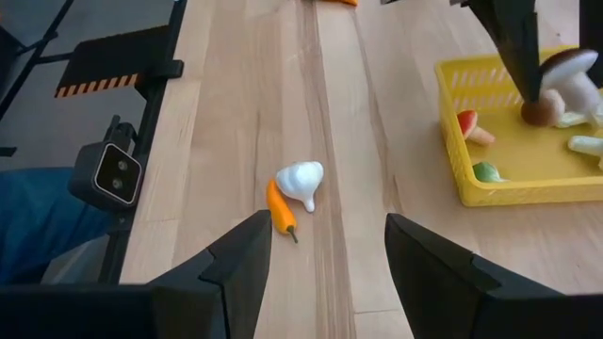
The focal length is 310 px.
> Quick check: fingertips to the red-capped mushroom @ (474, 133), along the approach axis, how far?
6 in
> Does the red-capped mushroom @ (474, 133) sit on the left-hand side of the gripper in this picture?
No
